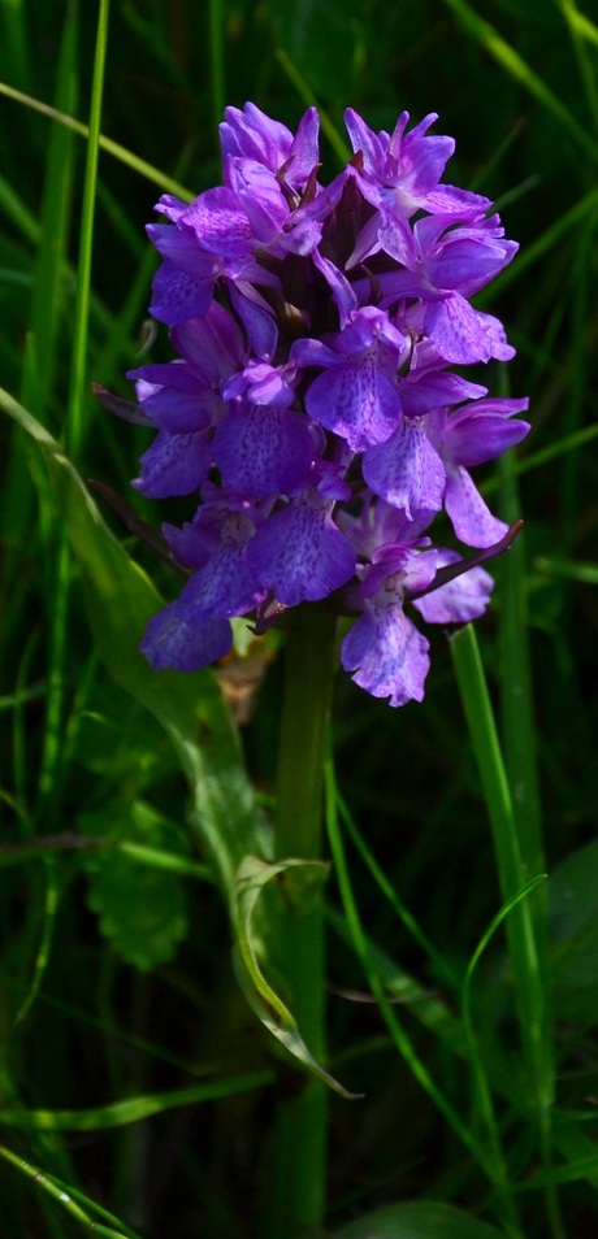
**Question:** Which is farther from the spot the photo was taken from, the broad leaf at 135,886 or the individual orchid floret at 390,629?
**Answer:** It's the broad leaf.

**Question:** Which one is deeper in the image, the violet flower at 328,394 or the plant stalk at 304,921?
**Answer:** The plant stalk, it's more distant.

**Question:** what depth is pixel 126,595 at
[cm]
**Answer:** The depth is 23 cm.

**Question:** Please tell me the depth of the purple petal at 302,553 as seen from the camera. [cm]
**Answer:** It's 20 cm away.

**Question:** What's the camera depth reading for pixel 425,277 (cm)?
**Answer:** Around 20 cm.

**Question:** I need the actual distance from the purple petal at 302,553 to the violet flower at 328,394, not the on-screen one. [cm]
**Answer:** Just about 2 cm.

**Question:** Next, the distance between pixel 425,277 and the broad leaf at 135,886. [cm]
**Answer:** I get 10 cm.

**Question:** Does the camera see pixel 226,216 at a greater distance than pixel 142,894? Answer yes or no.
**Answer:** no

